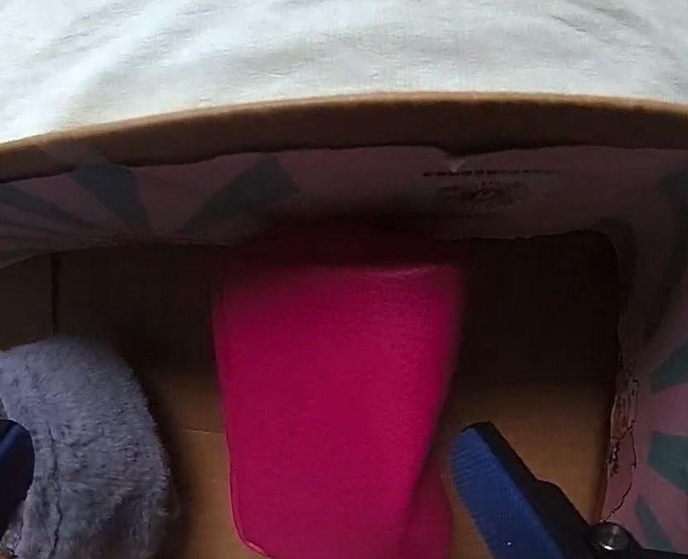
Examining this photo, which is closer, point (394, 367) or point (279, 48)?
point (394, 367)

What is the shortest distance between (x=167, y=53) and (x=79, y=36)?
0.177 ft

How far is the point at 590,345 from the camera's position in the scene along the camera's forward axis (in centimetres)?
15.0

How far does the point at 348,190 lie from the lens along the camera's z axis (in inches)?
4.04

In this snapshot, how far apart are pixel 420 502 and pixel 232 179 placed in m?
0.088

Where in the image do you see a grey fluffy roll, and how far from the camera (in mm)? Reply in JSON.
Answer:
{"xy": [83, 456], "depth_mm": 129}

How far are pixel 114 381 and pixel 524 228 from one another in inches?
5.35

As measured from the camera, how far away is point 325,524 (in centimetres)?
12.0

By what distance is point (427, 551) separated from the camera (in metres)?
0.123

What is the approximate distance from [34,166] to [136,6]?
0.468 feet

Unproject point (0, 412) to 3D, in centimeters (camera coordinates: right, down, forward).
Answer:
(-10.0, 4.0, 12.0)

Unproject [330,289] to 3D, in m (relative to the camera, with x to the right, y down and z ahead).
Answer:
(-0.003, 0.002, 0.114)

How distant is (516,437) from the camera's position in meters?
0.152

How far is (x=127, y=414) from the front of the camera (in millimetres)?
148

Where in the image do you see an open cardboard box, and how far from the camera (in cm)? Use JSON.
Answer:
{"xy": [321, 127], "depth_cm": 7.7}

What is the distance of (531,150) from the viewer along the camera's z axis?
7.9 centimetres

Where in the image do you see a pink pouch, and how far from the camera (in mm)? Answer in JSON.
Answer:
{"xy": [338, 415], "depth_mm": 115}

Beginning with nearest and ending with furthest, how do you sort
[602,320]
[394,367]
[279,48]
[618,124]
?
[618,124], [394,367], [602,320], [279,48]

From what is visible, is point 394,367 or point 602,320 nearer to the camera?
point 394,367

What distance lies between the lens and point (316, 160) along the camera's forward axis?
8.8cm
